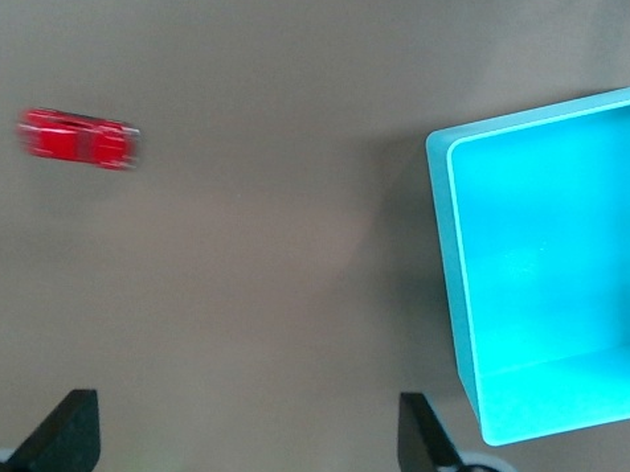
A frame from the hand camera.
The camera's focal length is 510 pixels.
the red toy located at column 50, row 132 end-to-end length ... 0.120 m
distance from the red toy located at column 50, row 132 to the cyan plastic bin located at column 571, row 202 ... 0.536 m
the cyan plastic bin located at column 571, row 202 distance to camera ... 0.546 m
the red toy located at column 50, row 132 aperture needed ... 0.046 m
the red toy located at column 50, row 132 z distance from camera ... 0.483 m
